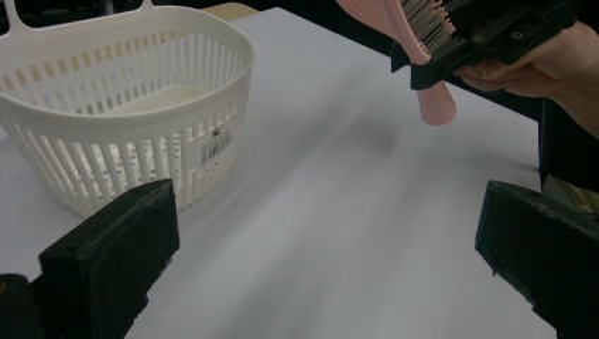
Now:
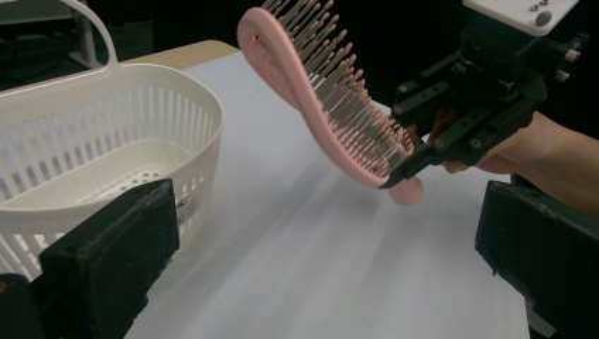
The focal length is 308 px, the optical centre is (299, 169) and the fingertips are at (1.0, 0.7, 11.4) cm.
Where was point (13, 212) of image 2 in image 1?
[60, 117]
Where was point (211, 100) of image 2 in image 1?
[241, 40]
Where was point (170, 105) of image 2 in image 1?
[200, 50]
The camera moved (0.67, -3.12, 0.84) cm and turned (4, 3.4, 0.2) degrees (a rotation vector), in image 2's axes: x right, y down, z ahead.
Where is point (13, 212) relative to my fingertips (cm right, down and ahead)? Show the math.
Match in image 1: (60, 117)
Lens distortion: small
Corrected for the turn = (60, 117) rotated by (-4, -3.4, -0.2) degrees = (32, 138)
Shift in y = 138 − 212 = -74 px
Pixels from centre = 138 − 169 = -31 px
Depth = (focal length × move down − pixels from centre × move ahead) / shift = (308 × (-3.12) − (-31) × 0.84) / (-74) = (-960.96 − (-26.04)) / (-74) = -934.92 / (-74) = 12.6 cm
Right of the camera = (x − centre x) × depth / focal length = (13 − 299) × 12.6 / 308 = -11.7 cm
Down from the camera = (y − centre y) × depth / focal length = (212 − 169) × 12.6 / 308 = 1.8 cm
Offset = (right, down, depth) − fingertips = (-11.7, 1.8, 12.6) − (1.0, 0.7, 11.4) = (-12.7, 1.1, 1.2) cm
Between the fingers? no
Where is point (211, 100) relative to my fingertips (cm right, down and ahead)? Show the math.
Match in image 1: (241, 40)
Lens distortion: small
Corrected for the turn = (241, 40) rotated by (-4, -3.4, -0.2) degrees = (223, 63)
Shift in y = 63 − 100 = -37 px
Pixels from centre = 63 − 169 = -106 px
Depth = (focal length × move down − pixels from centre × move ahead) / shift = (308 × (-3.12) − (-106) × 0.84) / (-37) = (-960.96 − (-89.04)) / (-37) = -871.92 / (-37) = 23.6 cm
Right of the camera = (x − centre x) × depth / focal length = (211 − 299) × 23.6 / 308 = -6.7 cm
Down from the camera = (y − centre y) × depth / focal length = (100 − 169) × 23.6 / 308 = -5.3 cm
Offset = (right, down, depth) − fingertips = (-6.7, -5.3, 23.6) − (1.0, 0.7, 11.4) = (-7.7, -6.0, 12.2) cm
Between the fingers? no
